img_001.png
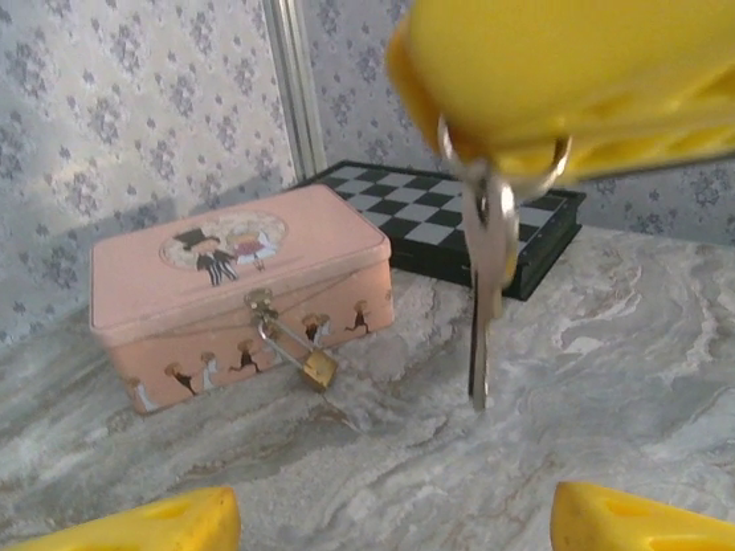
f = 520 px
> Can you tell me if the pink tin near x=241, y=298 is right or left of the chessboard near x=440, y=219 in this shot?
Left.
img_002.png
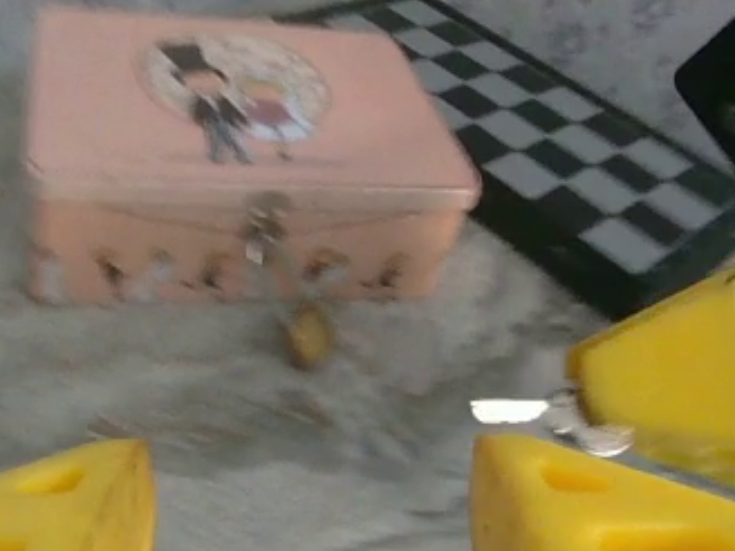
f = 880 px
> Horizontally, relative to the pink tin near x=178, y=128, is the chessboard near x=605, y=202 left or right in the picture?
Right.
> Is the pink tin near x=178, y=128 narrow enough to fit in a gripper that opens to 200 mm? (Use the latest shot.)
No.
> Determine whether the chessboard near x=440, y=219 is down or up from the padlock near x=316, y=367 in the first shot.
Up.
